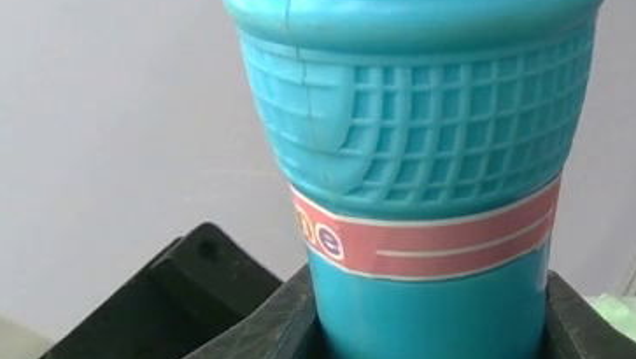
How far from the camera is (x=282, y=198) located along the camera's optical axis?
69.6 cm

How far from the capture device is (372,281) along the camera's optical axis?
0.096m

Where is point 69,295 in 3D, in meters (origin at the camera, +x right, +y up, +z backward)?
(-0.194, -0.093, -0.645)

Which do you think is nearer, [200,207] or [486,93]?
[486,93]

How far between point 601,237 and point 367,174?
30.69 inches

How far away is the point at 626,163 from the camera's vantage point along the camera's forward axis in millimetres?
811

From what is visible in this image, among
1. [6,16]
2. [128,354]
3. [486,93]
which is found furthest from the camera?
[6,16]

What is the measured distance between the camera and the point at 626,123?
0.812 m

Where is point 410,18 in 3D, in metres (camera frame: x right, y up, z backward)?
(0.009, 0.016, -0.076)

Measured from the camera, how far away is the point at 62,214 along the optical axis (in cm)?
64.4

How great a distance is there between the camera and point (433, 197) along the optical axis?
3.44 inches

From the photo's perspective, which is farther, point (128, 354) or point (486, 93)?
point (128, 354)

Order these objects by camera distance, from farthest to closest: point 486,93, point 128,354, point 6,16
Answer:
point 6,16 → point 128,354 → point 486,93

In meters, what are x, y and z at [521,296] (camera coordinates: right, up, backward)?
(0.027, -0.016, -0.099)

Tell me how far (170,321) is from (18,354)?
38 mm

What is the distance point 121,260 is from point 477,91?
1.989 feet

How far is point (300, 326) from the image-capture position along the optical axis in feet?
0.361

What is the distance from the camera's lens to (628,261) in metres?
0.803

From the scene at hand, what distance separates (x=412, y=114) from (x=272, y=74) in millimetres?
17

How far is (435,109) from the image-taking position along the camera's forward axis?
0.267 ft

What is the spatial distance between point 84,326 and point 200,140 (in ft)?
1.554

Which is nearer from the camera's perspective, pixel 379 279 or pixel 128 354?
pixel 379 279

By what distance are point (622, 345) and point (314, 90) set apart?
0.053m
